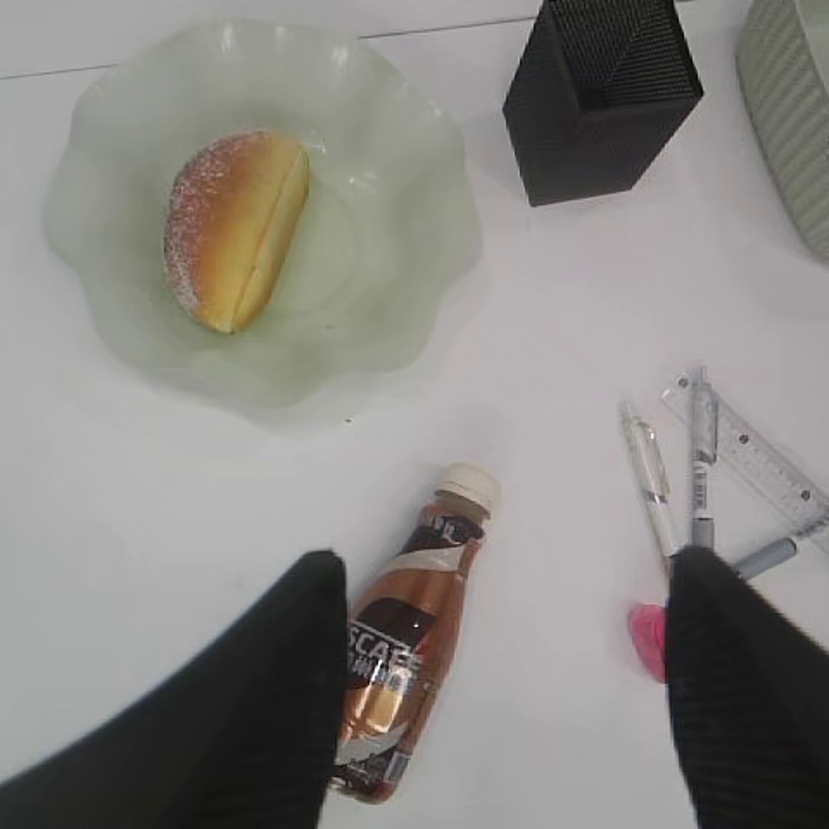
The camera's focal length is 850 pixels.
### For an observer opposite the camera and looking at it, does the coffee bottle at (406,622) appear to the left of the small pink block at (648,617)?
No.

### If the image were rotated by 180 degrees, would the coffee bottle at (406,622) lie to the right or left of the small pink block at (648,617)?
Right.

